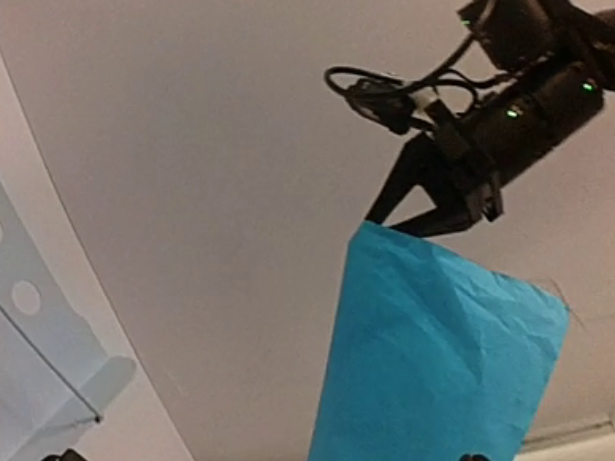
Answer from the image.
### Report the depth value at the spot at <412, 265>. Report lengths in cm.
28.6 centimeters

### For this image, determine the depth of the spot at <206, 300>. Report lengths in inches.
29.4 inches

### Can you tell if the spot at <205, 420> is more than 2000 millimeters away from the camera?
no

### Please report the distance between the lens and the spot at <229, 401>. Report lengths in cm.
80.1 centimeters

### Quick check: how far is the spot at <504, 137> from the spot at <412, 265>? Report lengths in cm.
12.0 centimeters

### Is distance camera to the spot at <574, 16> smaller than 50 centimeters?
yes

